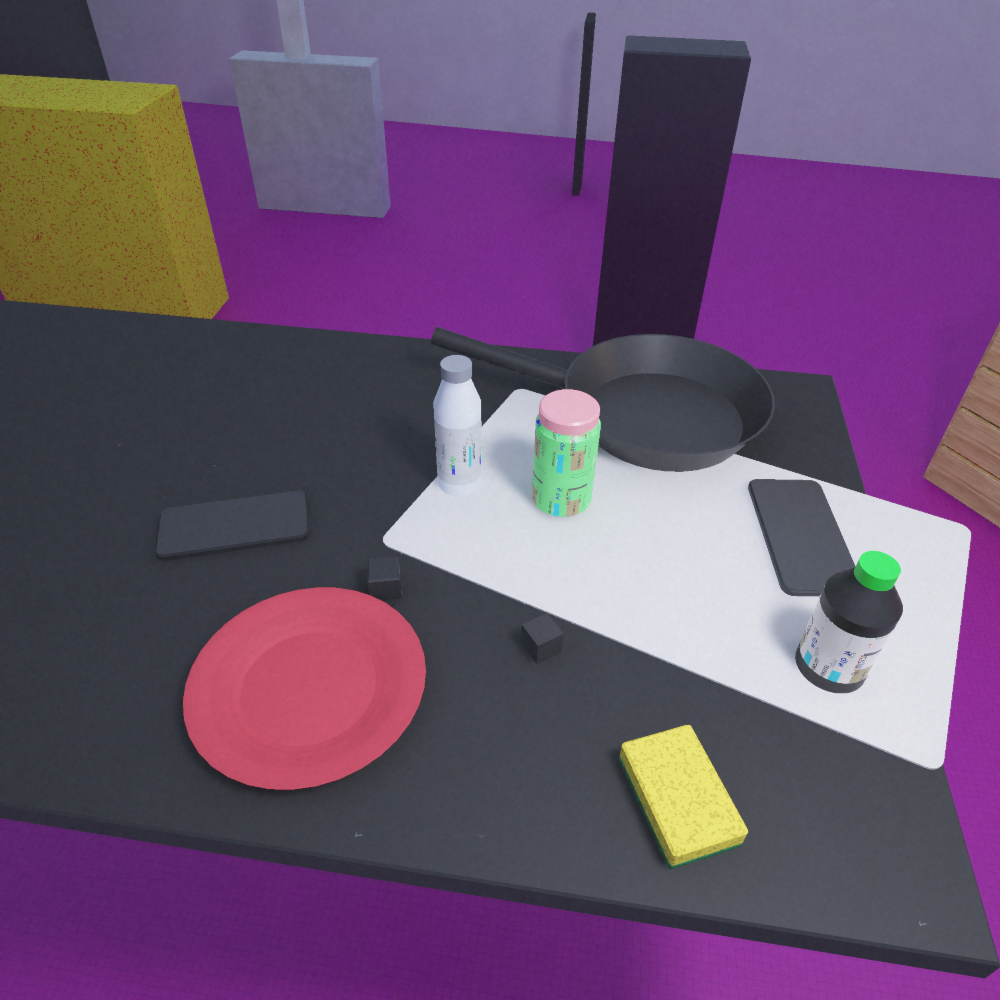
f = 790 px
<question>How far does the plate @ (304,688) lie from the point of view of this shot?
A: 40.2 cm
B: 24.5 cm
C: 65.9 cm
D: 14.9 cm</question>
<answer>C</answer>
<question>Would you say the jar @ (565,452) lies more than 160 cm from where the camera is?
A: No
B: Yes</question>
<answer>A</answer>
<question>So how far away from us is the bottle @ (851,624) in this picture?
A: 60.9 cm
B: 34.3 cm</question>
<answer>A</answer>
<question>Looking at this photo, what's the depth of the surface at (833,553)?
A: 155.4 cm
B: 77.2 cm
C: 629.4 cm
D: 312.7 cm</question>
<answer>B</answer>
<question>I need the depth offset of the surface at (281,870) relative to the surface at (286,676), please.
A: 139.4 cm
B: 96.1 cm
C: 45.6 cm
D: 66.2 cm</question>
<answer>D</answer>
